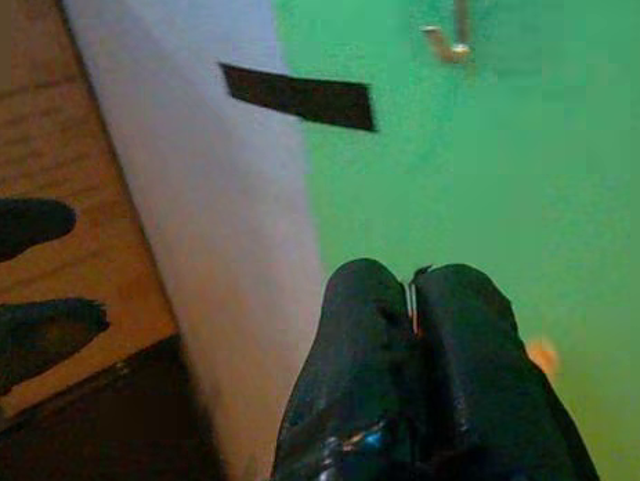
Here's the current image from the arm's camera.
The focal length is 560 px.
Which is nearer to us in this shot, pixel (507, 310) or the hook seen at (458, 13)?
pixel (507, 310)

